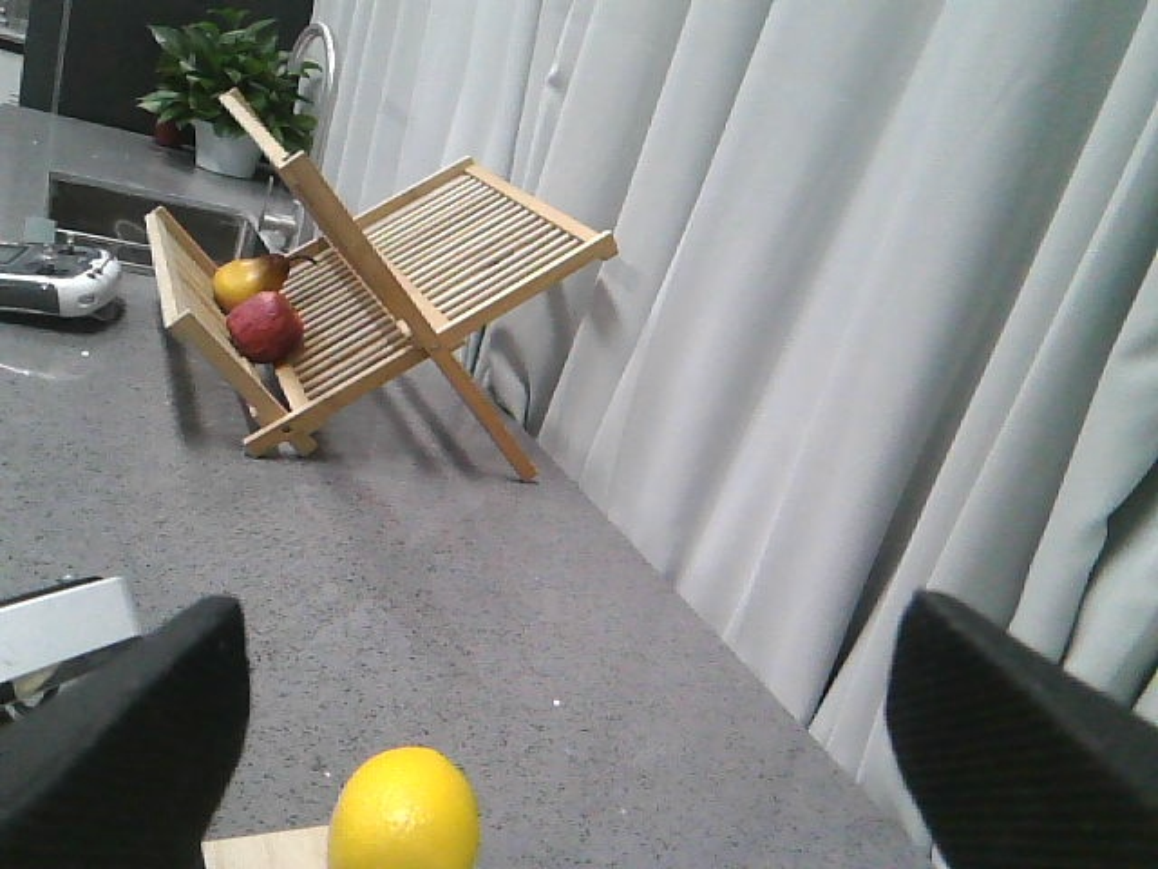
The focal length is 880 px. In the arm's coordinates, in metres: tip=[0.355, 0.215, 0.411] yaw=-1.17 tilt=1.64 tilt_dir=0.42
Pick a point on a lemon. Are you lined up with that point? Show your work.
Lemon: pixel (408, 810)
Going straight down, the gripper lands: below the image
Offset right in the image ~ -0.011 m
Offset up in the image ~ 0.201 m
Image right, in the arm's axes = (cos(yaw), sin(yaw)) = (cos(-1.17), sin(-1.17)) = (0.390, -0.921)
Image up, in the arm's axes = (-sin(yaw), cos(yaw)) = (0.921, 0.390)
Move = offset right * image right + offset up * image up = -0.011 * (0.390, -0.921) + 0.201 * (0.921, 0.390) = (0.181, 0.089) m
Target = tip + move = (0.355, 0.215) + (0.181, 0.089) = (0.536, 0.304) m
Distance to move = sqrt(0.181**2 + 0.089**2) = 0.202 m
Lined up (within 0.02 m)? 0.202 >= 0.02, so no
